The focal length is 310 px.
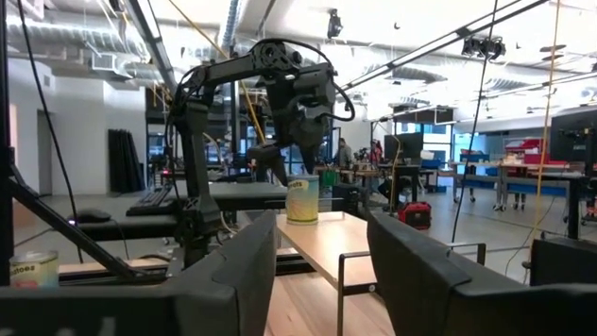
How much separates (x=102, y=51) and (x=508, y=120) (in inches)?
253.63

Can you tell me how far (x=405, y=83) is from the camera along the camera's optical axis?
526.3 centimetres

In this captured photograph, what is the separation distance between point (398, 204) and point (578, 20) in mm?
3419

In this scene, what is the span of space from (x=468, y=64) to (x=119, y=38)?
5473 millimetres

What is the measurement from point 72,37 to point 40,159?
1.99 meters

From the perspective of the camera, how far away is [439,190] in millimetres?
5333

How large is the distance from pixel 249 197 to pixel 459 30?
3341 millimetres

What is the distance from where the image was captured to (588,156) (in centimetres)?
249.0

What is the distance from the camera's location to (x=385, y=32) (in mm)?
4239

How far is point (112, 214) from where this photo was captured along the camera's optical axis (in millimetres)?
1052

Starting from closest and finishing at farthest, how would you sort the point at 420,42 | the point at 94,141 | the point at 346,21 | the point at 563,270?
1. the point at 563,270
2. the point at 346,21
3. the point at 420,42
4. the point at 94,141

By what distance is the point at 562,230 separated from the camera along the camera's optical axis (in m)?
3.65

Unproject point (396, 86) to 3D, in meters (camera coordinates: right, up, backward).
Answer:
(1.677, 1.399, -5.245)

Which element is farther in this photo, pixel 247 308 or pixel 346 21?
pixel 346 21

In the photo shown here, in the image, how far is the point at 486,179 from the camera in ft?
15.62

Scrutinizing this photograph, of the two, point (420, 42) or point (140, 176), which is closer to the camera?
point (420, 42)

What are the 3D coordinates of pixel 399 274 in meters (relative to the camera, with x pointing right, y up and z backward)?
(0.027, -0.029, -0.082)

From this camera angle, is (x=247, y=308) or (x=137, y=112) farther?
(x=137, y=112)

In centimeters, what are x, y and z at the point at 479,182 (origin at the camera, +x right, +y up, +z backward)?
(308.4, -25.1, -518.4)

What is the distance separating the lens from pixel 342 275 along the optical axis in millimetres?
330

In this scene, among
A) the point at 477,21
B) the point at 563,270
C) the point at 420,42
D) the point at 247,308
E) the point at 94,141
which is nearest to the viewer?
the point at 247,308

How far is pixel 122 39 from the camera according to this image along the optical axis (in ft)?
13.35

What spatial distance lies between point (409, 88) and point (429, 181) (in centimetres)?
166.4
